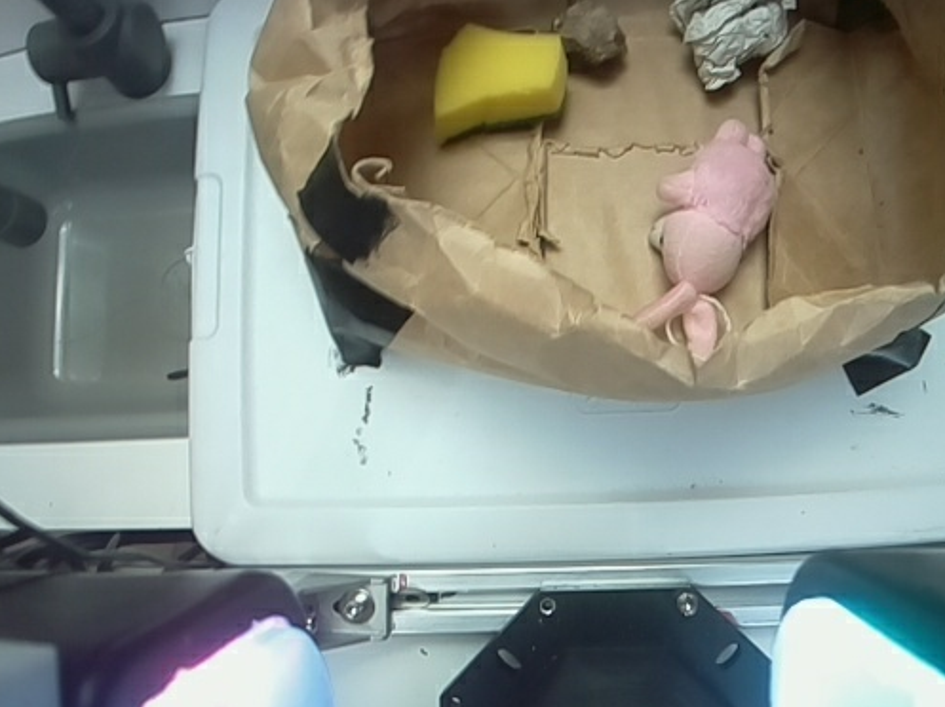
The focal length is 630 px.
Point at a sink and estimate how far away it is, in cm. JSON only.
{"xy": [63, 284], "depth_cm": 37.0}
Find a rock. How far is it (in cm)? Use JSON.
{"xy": [594, 35], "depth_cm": 27.5}
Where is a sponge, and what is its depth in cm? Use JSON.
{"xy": [501, 78], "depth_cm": 26.6}
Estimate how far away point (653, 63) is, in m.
0.297
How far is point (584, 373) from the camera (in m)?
0.173
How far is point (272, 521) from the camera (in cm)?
28.8
